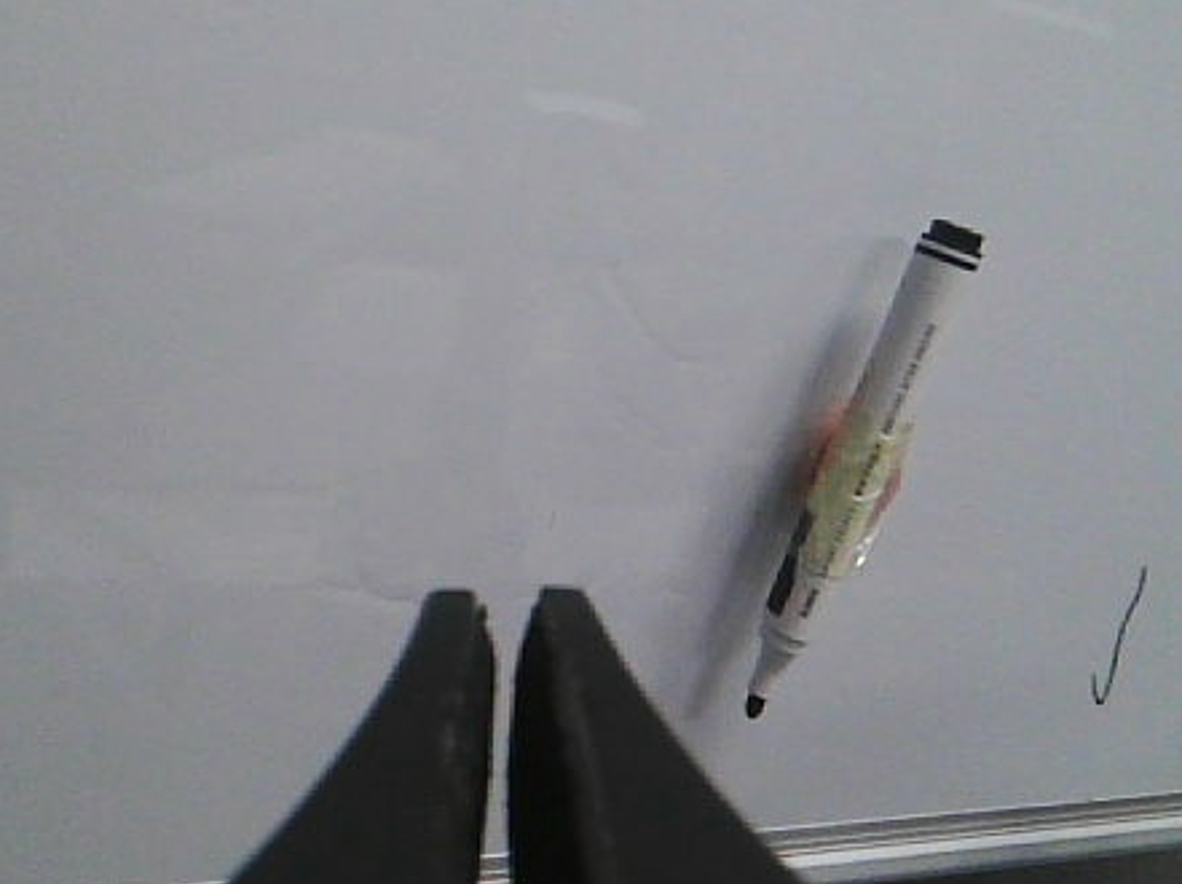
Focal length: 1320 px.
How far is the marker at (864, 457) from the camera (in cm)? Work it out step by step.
Real size ≈ 12.1 cm
Opposite edges: (790, 660), (950, 222)
Size in the image = √((950 − 790)² + (660 − 222)²) = 466 px
Depth = focal length × real size / size in the image = 1320 × 12.1 / 466 = 34.3 cm
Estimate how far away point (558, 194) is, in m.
0.291
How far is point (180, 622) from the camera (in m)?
0.291
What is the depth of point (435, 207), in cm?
28.2
